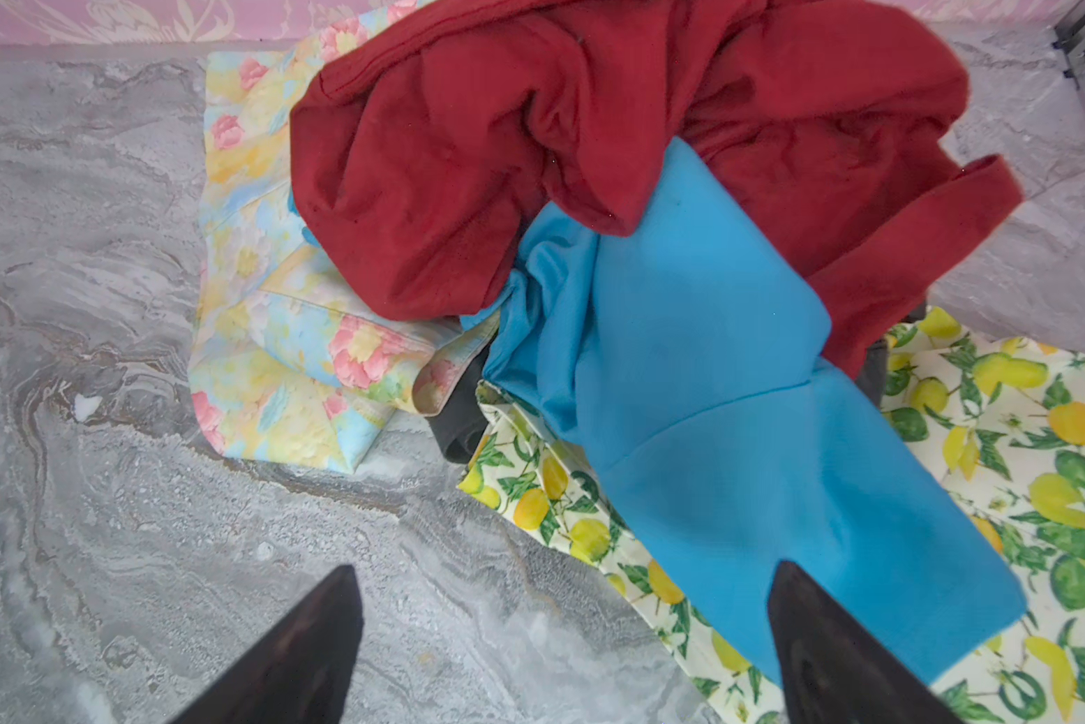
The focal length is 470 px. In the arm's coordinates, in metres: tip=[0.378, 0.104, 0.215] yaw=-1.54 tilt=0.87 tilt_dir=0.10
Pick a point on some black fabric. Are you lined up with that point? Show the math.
Black fabric: at (461, 423)
Where the gripper would land if lowered straight down: (580, 555)
Error right in the image ≈ -0.064 m
Error up in the image ≈ 0.064 m
Image right, in the arm's axes = (cos(yaw), sin(yaw)) = (cos(-1.54), sin(-1.54)) = (0.031, -1.000)
Image up, in the arm's axes = (-sin(yaw), cos(yaw)) = (1.000, 0.031)
Move = error right × image right + error up × image up = -0.064 × (0.031, -1.000) + 0.064 × (1.000, 0.031) = (0.062, 0.066) m
New position = tip + move = (0.378, 0.104) + (0.062, 0.066) = (0.440, 0.170) m
Distance to move = √(0.062² + 0.066²) = 0.091 m
Lined up (within 0.02 m)? 0.091 ≥ 0.02, so no
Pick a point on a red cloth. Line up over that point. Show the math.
Red cloth: at (522, 97)
Where the gripper would land if lowered straight down: (580, 555)
Error right in the image ≈ -0.015 m
Error up in the image ≈ 0.160 m
Image right, in the arm's axes = (cos(yaw), sin(yaw)) = (cos(-1.54), sin(-1.54)) = (0.031, -1.000)
Image up, in the arm's axes = (-sin(yaw), cos(yaw)) = (1.000, 0.031)
Move = error right × image right + error up × image up = -0.015 × (0.031, -1.000) + 0.160 × (1.000, 0.031) = (0.160, 0.020) m
New position = tip + move = (0.378, 0.104) + (0.160, 0.020) = (0.538, 0.124) m
Distance to move = √(0.160² + 0.020²) = 0.161 m
Lined up to begin with (within 0.02 m)? 0.161 ≥ 0.02, so no
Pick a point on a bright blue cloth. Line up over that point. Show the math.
Bright blue cloth: at (661, 338)
Where the gripper would land if lowered straight down: (580, 555)
Error right in the image ≈ 0.036 m
Error up in the image ≈ 0.075 m
Image right, in the arm's axes = (cos(yaw), sin(yaw)) = (cos(-1.54), sin(-1.54)) = (0.031, -1.000)
Image up, in the arm's axes = (-sin(yaw), cos(yaw)) = (1.000, 0.031)
Move = error right × image right + error up × image up = 0.036 × (0.031, -1.000) + 0.075 × (1.000, 0.031) = (0.076, -0.034) m
New position = tip + move = (0.378, 0.104) + (0.076, -0.034) = (0.454, 0.070) m
Distance to move = √(0.076² + (-0.034)²) = 0.083 m
Lined up to begin with (within 0.02 m)? 0.083 ≥ 0.02, so no
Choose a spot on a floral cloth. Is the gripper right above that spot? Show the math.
Floral cloth: at (1075, 473)
Where the gripper would land if lowered straight down: (580, 555)
Error right in the image ≈ 0.252 m
Error up in the image ≈ 0.036 m
Image right, in the arm's axes = (cos(yaw), sin(yaw)) = (cos(-1.54), sin(-1.54)) = (0.031, -1.000)
Image up, in the arm's axes = (-sin(yaw), cos(yaw)) = (1.000, 0.031)
Move = error right × image right + error up × image up = 0.252 × (0.031, -1.000) + 0.036 × (1.000, 0.031) = (0.044, -0.251) m
New position = tip + move = (0.378, 0.104) + (0.044, -0.251) = (0.422, -0.147) m
Distance to move = √(0.044² + (-0.251)²) = 0.255 m
Lined up (within 0.02 m)? 0.255 ≥ 0.02, so no
